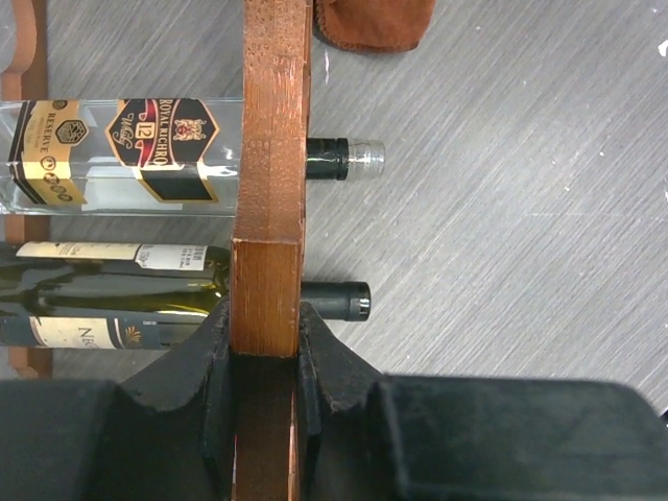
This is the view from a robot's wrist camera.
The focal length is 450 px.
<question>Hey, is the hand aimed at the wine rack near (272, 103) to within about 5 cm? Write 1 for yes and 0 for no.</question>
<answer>0</answer>
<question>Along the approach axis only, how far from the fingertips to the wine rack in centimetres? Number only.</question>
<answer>2.1</answer>
